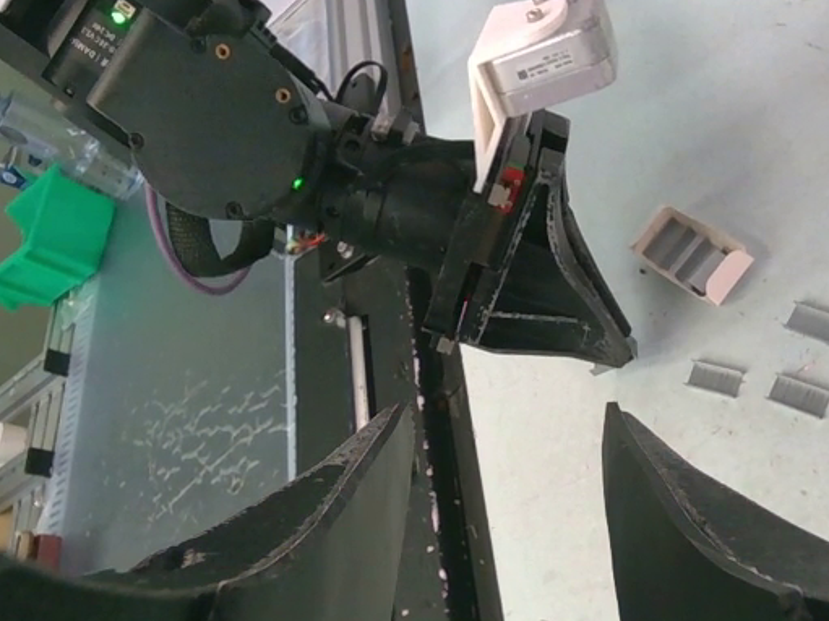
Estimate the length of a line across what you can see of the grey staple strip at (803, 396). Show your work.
Physical span ≈ 2.4 cm
Edge pixels: (774, 386), (827, 405)
Span in pixels = √((827 − 774)² + (405 − 386)²) = 56 px
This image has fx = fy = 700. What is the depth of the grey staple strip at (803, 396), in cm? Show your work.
Distance = focal length × physical span / span in pixels = 700 × 2.4 / 56 = 30.0 cm
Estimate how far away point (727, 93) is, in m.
0.399
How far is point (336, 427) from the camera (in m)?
0.492
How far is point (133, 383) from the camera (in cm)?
68.9
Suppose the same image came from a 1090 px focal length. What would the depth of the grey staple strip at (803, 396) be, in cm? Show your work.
Distance = focal length × physical span / span in pixels = 1090 × 2.4 / 56 = 46.7 cm
